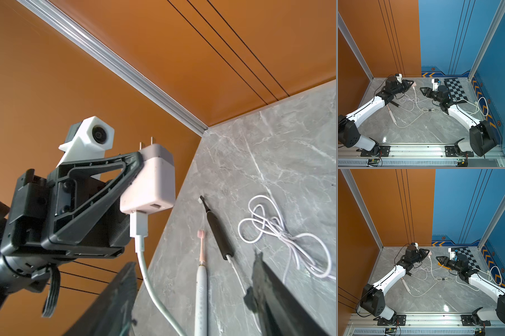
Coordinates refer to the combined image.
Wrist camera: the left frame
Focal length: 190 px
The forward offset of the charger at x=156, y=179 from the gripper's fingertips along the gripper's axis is 56 millimetres.
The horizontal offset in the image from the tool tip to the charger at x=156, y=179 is 29 millimetres left.
